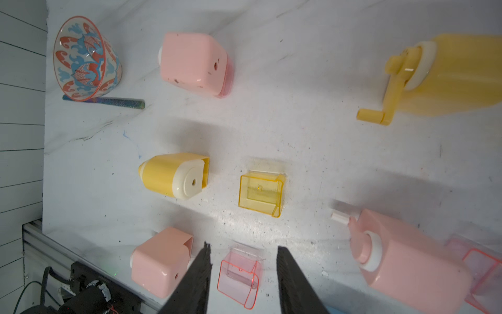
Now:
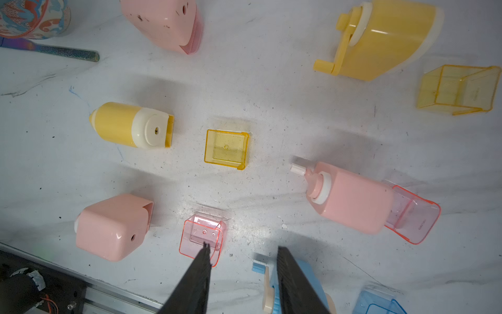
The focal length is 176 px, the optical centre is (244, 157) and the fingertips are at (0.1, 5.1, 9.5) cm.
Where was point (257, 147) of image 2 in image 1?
[292, 189]
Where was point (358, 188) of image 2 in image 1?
[419, 264]
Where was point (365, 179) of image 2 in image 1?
[430, 251]
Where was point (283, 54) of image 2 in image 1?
[319, 90]
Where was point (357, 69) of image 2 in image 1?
[415, 109]
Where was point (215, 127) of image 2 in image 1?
[248, 167]
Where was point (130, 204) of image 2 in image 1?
[173, 243]
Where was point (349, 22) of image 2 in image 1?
[403, 65]
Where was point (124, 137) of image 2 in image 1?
[165, 190]
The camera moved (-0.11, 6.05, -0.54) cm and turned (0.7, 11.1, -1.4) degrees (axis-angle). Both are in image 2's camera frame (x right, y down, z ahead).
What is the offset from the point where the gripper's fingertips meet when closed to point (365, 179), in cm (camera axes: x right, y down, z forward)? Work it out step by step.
In image 1: (430, 251)
Lens distortion: small
Without the rotation = (430, 251) rotated by (-0.7, -11.1, 1.4) degrees = (368, 242)
Shift in y = 242 − 179 = 63 px
Pixels from centre = 242 − 157 = 85 px
Depth = (focal length × move down − pixels from centre × move ahead) / shift = (176 × 6.05 − 85 × (-0.54)) / 63 = (1064.8 − (-45.9)) / 63 = 1110.7 / 63 = 17.6 cm
Right of the camera = (x − centre x) × depth / focal length = (365 − 244) × 17.6 / 176 = 12.1 cm
Down from the camera = (y − centre y) × depth / focal length = (179 − 157) × 17.6 / 176 = 2.2 cm
Offset = (right, down, depth) − fingertips = (12.1, 2.2, 17.6) − (0.1, 5.1, 9.5) = (12.0, -2.9, 8.1) cm
Between the fingers? no
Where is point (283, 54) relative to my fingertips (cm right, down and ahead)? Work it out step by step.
In image 1: (319, 90)
Lens distortion: small, but non-square pixels can throw off triangulation
Depth by eye ≈ 25.5 cm
Right of the camera ≈ 5.6 cm
Down from the camera ≈ -13.9 cm
Offset = (right, down, depth) − fingertips = (5.6, -13.9, 25.5) − (0.1, 5.1, 9.5) = (5.5, -19.0, 16.0) cm
Between the fingers? no
